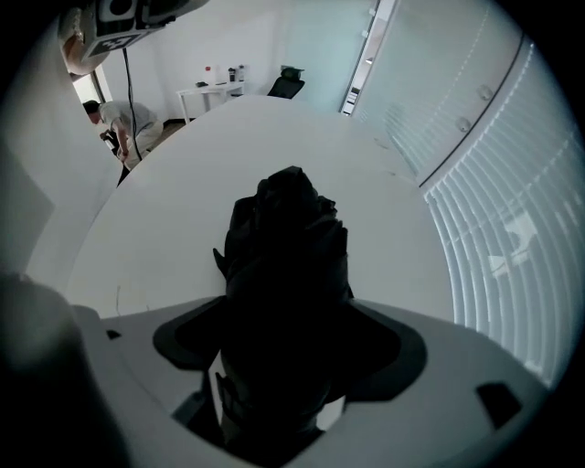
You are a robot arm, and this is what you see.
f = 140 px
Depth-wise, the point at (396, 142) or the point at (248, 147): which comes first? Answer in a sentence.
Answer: For the point at (396, 142) versus the point at (248, 147), closer to the camera is the point at (248, 147).
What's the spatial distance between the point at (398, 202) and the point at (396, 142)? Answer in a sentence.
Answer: The distance separating the point at (398, 202) and the point at (396, 142) is roughly 41.5 centimetres.
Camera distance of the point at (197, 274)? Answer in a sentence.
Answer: From where the picture was taken, the point at (197, 274) is about 10.3 centimetres away.
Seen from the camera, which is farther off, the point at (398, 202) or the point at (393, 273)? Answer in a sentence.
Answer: Between the point at (398, 202) and the point at (393, 273), the one lying at greater depth is the point at (398, 202).
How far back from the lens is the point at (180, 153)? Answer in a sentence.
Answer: Along the camera's viewing axis, the point at (180, 153) is 17.3 centimetres out.
